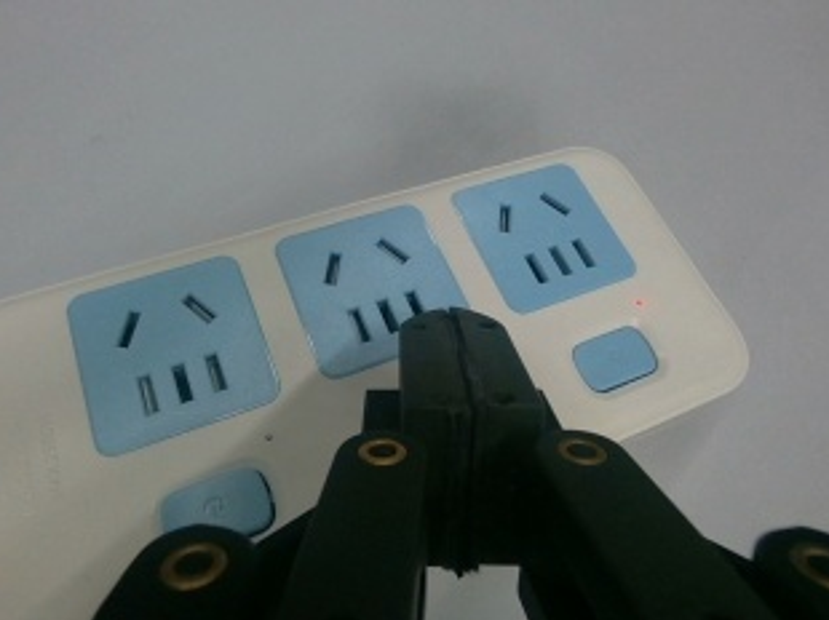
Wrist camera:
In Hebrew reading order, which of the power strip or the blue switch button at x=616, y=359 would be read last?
the power strip

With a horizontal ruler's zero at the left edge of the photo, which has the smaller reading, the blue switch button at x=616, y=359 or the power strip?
the power strip

